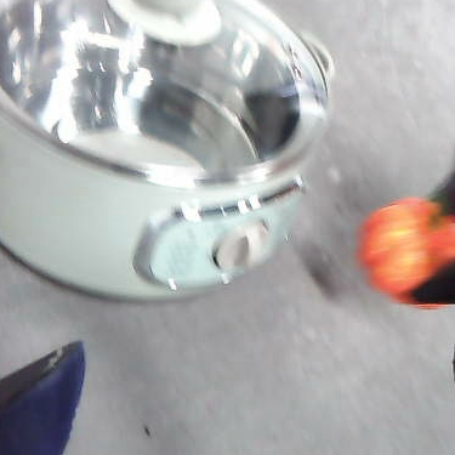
Prompt: If an object at the centre and the pot located at (x=135, y=129) were listed from left to right, would the pot located at (x=135, y=129) be listed before or after the centre object?
Response: Before

Prompt: Suppose the lid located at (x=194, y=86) stays put and the gripper edges right from the camera's view. Does the gap between them shrink?
Response: No

